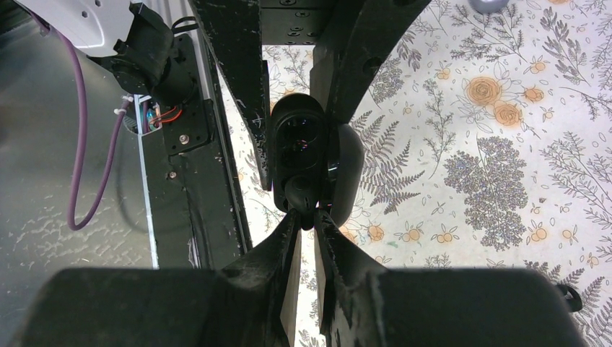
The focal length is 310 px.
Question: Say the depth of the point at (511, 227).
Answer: 13.5 inches

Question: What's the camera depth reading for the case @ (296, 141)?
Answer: 5.4 inches

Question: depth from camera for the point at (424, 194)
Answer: 14.6 inches

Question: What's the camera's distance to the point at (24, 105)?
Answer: 21.9 inches

